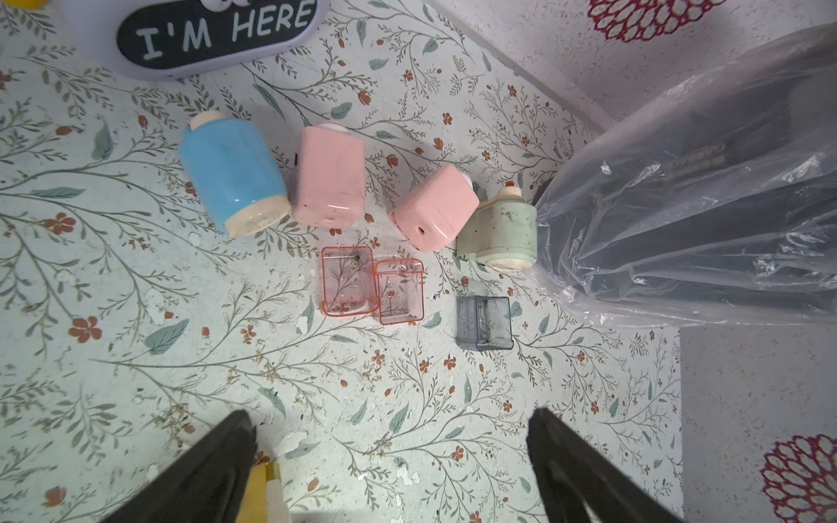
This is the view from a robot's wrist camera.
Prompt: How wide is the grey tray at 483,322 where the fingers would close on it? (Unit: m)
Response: Somewhere near 0.060 meters.

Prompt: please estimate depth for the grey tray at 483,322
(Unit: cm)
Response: Around 34.5 centimeters.

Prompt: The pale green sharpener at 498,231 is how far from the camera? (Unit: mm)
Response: Estimated at 303 millimeters.

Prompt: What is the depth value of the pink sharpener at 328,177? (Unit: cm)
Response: Looks like 22.2 centimeters.

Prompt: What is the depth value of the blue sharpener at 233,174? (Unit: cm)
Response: Somewhere near 19.0 centimeters.

